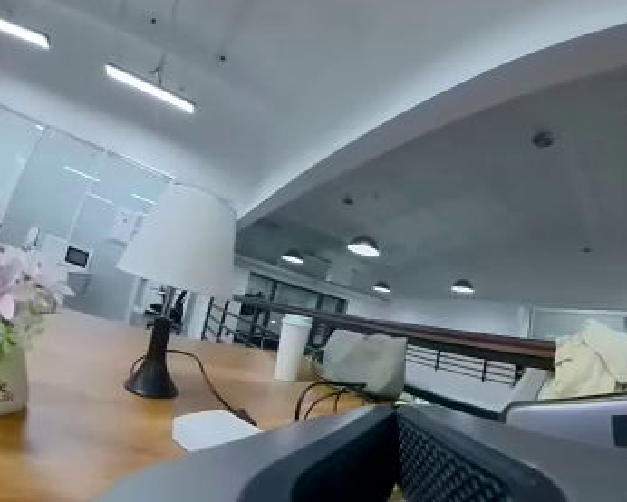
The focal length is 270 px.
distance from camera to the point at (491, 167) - 2.7m
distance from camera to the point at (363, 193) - 4.5m
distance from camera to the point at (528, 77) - 0.9m
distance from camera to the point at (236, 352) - 1.0m
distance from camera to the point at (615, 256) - 2.8m
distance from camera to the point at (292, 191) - 3.0m
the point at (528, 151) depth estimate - 2.2m
